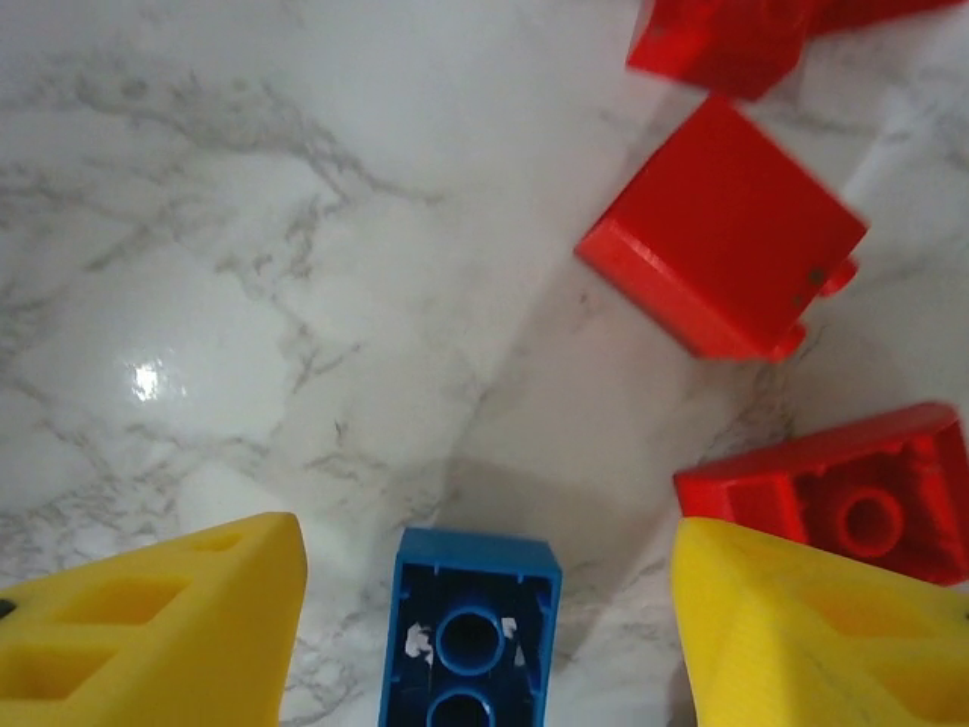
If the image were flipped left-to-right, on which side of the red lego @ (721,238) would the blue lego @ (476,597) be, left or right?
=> right
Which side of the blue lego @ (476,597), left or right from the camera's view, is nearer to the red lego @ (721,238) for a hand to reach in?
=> right
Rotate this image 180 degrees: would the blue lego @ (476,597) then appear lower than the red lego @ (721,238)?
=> no
